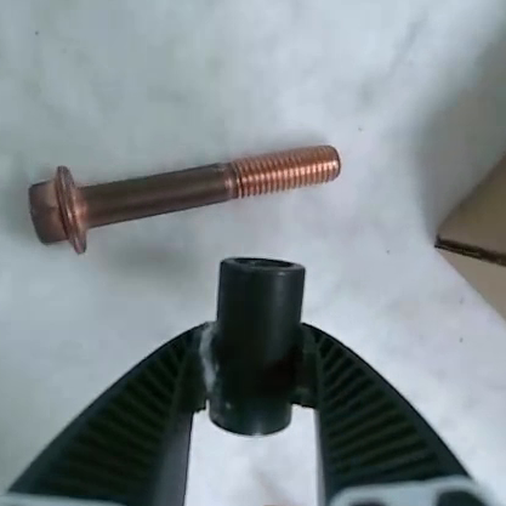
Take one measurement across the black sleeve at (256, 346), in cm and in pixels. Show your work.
Real size ≈ 2.3 cm
Edges: (199, 345), (300, 347)
Size in pixels = √((300 − 199)² + (347 − 345)²) = 101 px
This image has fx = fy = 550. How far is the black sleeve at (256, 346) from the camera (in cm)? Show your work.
Distance from the camera = focal length × real size / size in pixels = 550 × 2.3 / 101 = 12.5 cm
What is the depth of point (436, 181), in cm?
15.7
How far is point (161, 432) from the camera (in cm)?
9.7
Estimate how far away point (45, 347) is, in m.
0.14
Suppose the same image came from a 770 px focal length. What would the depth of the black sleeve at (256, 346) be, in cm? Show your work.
Distance from the camera = focal length × real size / size in pixels = 770 × 2.3 / 101 = 17.5 cm
